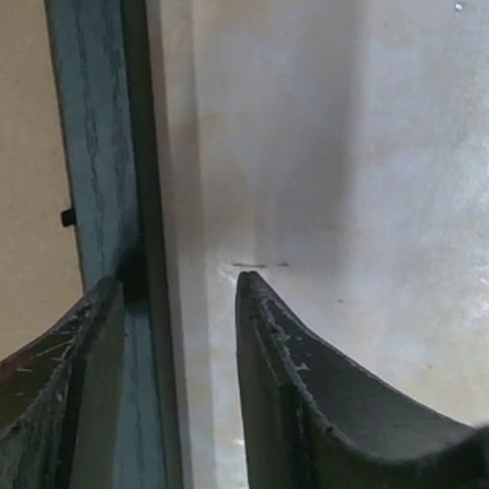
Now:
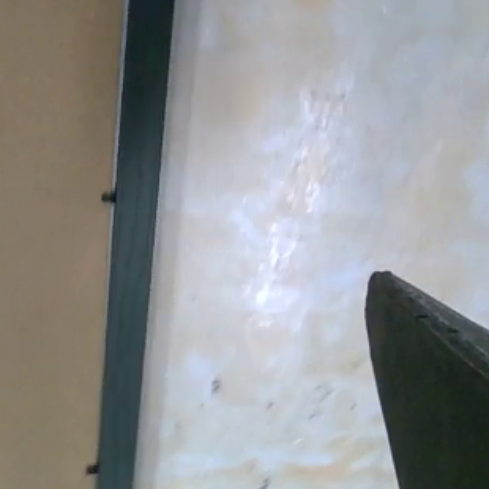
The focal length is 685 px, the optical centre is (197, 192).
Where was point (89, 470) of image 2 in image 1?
out of view
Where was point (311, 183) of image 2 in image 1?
hidden
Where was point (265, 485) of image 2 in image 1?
out of view
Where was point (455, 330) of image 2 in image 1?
on the gripper
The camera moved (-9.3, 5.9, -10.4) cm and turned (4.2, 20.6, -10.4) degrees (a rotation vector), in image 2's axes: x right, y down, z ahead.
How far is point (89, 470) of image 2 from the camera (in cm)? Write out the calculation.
Match in image 1: out of view, so can't triangulate
Estimated depth ≈ 29.9 cm
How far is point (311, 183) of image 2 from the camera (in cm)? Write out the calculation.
Match in image 1: hidden, so can't triangulate
Estimated depth ≈ 26.3 cm
